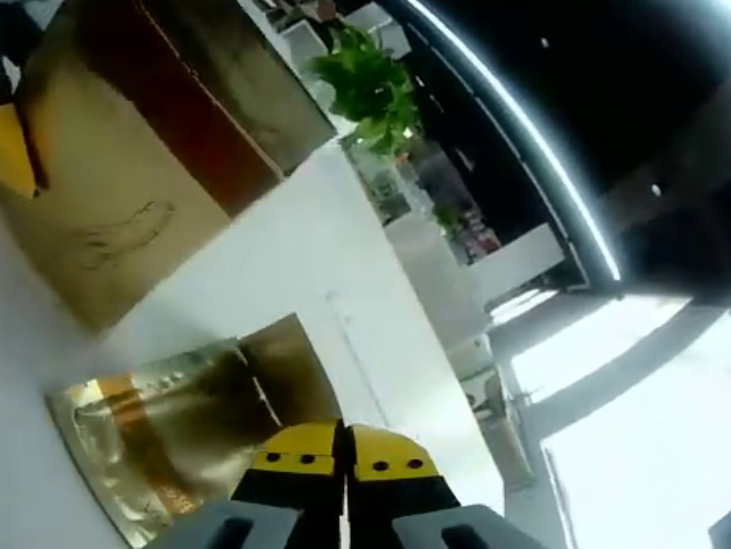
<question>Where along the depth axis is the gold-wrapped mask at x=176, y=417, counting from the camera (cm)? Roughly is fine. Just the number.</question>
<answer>16</answer>
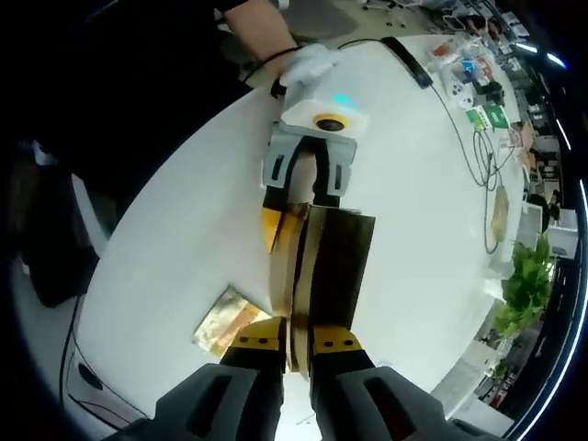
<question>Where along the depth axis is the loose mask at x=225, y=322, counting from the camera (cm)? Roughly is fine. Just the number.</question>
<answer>24</answer>
